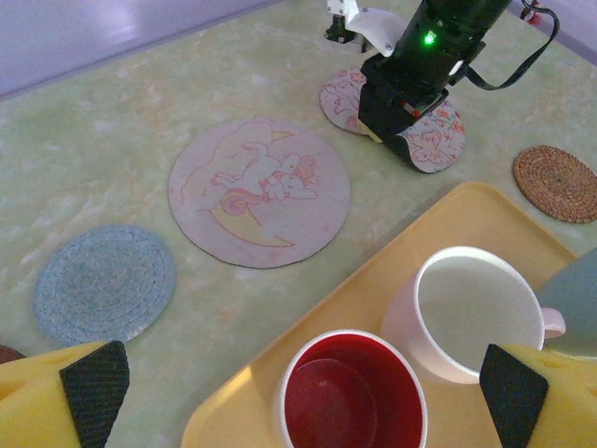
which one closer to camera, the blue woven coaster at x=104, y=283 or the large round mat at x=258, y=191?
The blue woven coaster

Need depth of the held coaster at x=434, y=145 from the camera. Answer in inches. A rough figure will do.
17 inches

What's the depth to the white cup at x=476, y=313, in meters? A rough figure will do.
0.26 meters

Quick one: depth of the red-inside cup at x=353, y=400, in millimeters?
270 millimeters

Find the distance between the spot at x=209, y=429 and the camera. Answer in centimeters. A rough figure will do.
25 centimeters

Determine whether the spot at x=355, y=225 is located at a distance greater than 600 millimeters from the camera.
Nope

